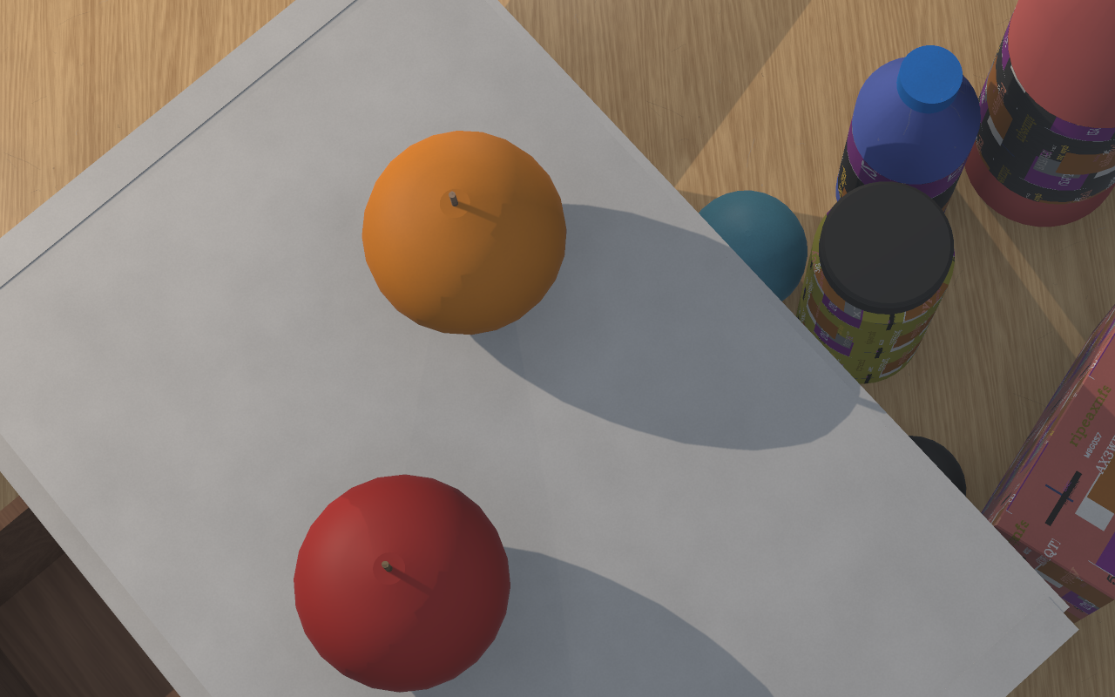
[request] Depth check: which is nearer the camera, pixel <629, 390> or the jar at <876, 277>?
[reply] pixel <629, 390>
[request] hey which is further back, pixel <598, 303> or the bottle at <912, 125>
[reply] bottle at <912, 125>
[request] please estimate depth for pixel <753, 262>
Use cm. Just the number.
[reply] 105.1
[request] What's the depth to pixel <774, 260> (cm)? Just the number.
[reply] 105.3
